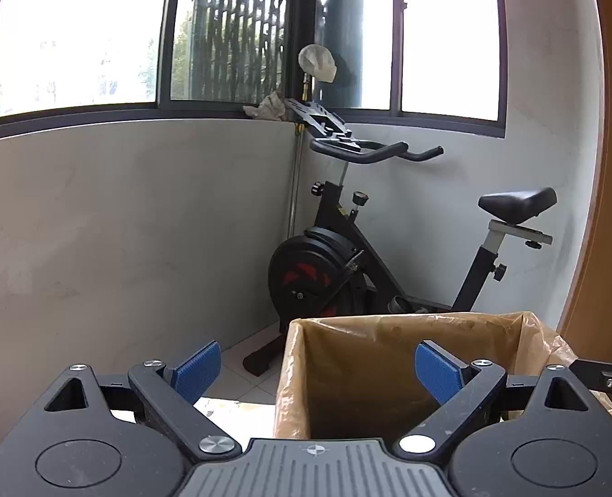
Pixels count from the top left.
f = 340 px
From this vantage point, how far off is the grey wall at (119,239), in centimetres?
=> ~99.3 cm
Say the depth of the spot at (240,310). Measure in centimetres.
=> ~151.7 cm
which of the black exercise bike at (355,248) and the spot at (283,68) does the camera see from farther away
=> the spot at (283,68)
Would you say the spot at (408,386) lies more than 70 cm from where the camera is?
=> no
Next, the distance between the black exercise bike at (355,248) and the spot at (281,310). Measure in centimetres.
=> ~46.4 cm
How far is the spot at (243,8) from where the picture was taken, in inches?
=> ~55.0 in
